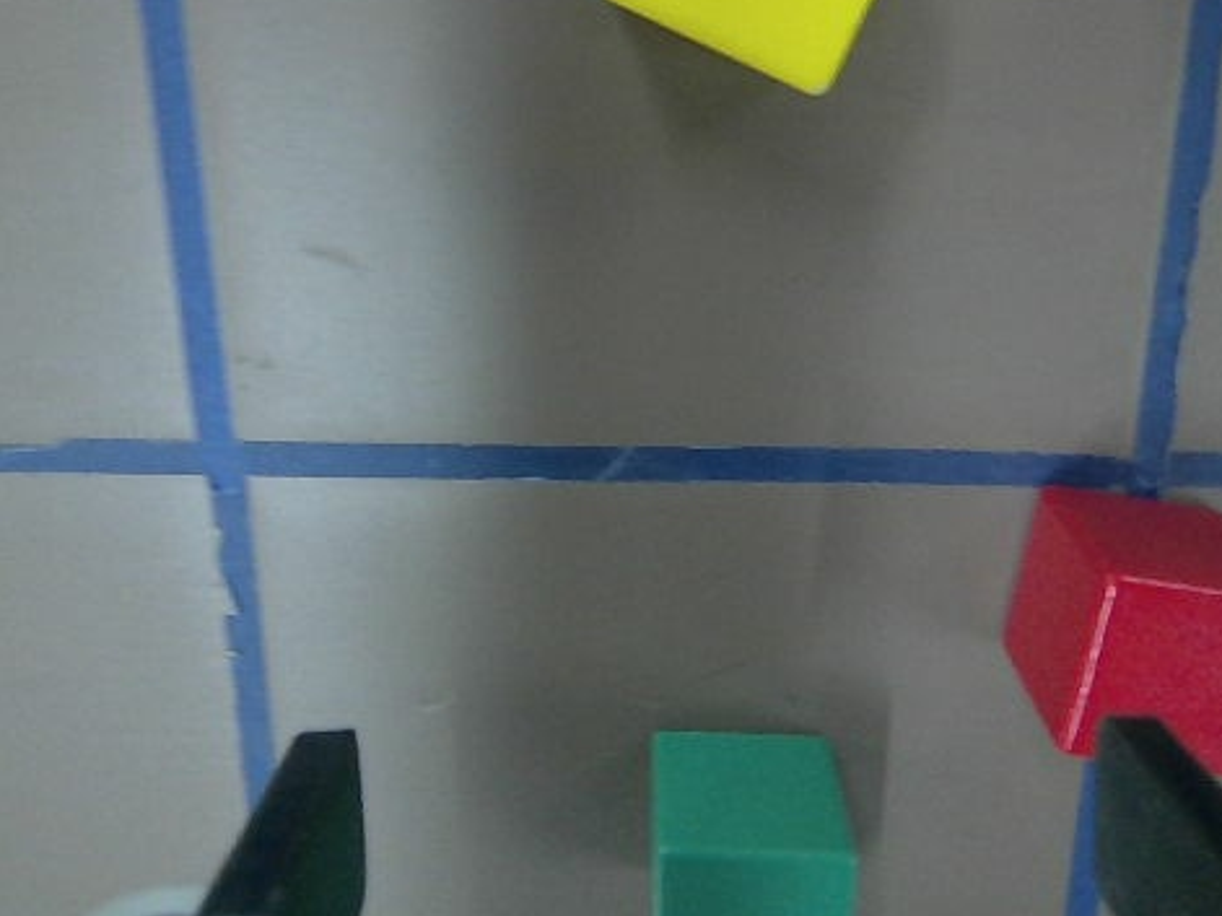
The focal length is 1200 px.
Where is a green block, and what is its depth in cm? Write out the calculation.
Position in the image: (753, 844)
Opposite edges: (655, 834), (849, 834)
Span in pixels = 849 − 655 = 194 px
True span ≈ 4.8 cm
Distance from the camera = focal length × true span ÷ span in pixels = 1200 × 4.8 ÷ 194 = 29.7 cm
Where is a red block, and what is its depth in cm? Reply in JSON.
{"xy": [1150, 611], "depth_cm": 27.2}
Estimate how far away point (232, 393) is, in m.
0.31
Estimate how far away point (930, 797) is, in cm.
34.5
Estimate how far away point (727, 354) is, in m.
0.31
